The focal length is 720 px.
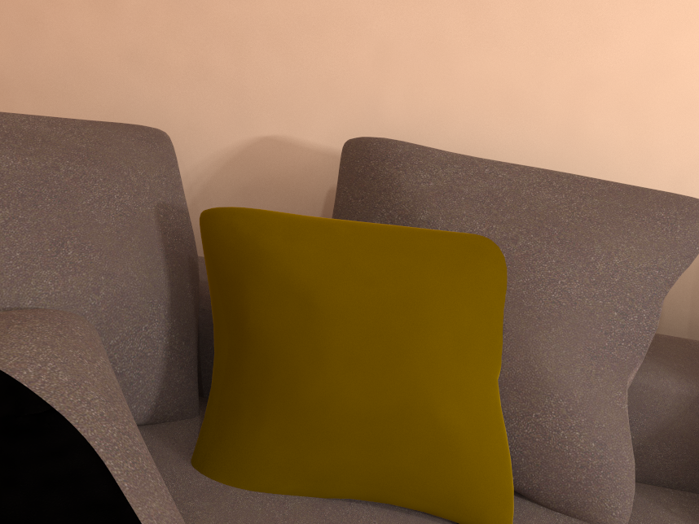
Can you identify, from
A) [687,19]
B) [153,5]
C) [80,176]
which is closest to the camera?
[80,176]

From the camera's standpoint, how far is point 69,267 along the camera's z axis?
3.86ft

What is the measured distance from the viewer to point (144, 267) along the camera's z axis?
4.20ft

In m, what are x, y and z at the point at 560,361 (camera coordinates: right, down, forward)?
(0.37, 0.17, 1.26)

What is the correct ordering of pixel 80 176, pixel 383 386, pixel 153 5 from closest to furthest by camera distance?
1. pixel 383 386
2. pixel 80 176
3. pixel 153 5

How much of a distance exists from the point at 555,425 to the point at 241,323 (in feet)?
1.87

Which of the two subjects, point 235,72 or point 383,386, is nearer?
point 383,386

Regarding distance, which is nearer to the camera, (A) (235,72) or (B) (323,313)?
(B) (323,313)

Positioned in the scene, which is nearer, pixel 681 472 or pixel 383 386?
pixel 383 386

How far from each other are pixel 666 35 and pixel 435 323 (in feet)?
3.03

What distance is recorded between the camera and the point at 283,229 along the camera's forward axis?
124 cm

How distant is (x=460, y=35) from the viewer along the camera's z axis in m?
1.67

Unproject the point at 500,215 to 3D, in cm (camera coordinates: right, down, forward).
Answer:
(28, -9, 136)

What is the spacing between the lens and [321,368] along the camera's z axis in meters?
1.16

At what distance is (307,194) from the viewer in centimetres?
184

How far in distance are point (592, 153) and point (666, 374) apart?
1.87ft

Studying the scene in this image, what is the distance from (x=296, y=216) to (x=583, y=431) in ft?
2.05

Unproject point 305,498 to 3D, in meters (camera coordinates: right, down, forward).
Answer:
(-0.07, 0.39, 1.19)

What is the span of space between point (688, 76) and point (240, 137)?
105 cm

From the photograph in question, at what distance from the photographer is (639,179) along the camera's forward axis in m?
1.72

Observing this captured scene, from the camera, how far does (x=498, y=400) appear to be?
1.25m

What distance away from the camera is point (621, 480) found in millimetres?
1254

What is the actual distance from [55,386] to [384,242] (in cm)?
60
